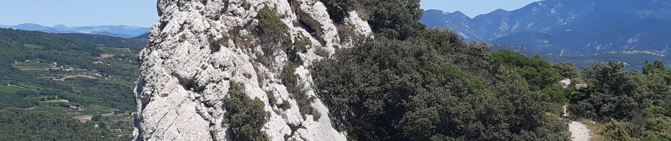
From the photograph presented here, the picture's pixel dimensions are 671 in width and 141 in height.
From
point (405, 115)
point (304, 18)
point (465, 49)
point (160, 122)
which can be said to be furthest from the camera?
point (465, 49)

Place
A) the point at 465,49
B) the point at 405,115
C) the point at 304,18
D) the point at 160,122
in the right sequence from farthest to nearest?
the point at 465,49
the point at 304,18
the point at 405,115
the point at 160,122

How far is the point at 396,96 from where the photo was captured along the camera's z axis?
30.9 meters

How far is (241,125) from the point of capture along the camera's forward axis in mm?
24026

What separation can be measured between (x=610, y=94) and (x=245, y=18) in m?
20.0

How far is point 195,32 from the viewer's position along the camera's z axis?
85.1 feet

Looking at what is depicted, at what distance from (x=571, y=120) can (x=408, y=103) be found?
10741mm

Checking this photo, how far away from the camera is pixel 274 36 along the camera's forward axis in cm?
3024

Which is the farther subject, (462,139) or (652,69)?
(652,69)

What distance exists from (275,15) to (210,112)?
7.90 m

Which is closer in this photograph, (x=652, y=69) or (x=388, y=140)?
(x=388, y=140)

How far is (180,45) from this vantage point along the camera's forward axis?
1003 inches

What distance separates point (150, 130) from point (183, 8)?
6.17 m

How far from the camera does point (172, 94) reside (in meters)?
24.3

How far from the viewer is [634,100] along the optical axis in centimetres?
3595

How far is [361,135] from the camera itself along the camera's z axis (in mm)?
31287

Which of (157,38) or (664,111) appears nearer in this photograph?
(157,38)

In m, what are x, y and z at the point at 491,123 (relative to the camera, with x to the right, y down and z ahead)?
(6.43, 2.17, 28.08)

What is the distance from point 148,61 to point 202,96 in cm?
304

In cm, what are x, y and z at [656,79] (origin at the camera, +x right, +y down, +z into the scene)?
(1869, 48, 4043)

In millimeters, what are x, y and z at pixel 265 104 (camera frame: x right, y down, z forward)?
(-2825, 1336, 26229)

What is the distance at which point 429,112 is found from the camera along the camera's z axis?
92.3 feet

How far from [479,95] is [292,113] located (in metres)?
8.79
